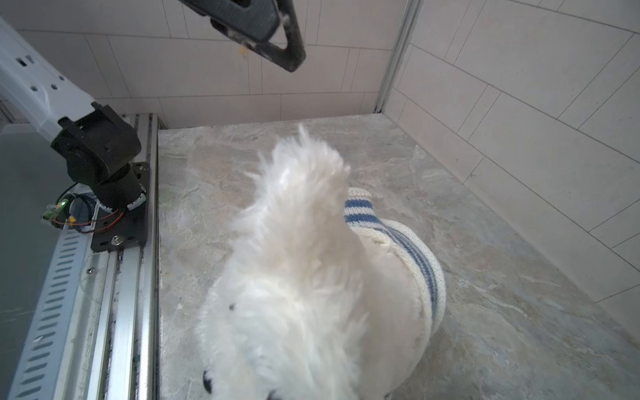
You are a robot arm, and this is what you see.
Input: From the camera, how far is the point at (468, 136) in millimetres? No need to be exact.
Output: Estimated at 638 mm.
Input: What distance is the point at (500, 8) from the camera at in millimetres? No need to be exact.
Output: The point at (500, 8) sits about 550 mm away.
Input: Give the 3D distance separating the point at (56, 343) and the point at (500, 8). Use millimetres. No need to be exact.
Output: roughly 949 mm
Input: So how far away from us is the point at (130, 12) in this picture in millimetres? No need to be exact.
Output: Roughly 483 mm from the viewpoint.
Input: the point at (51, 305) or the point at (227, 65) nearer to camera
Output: The point at (51, 305) is nearer the lens.
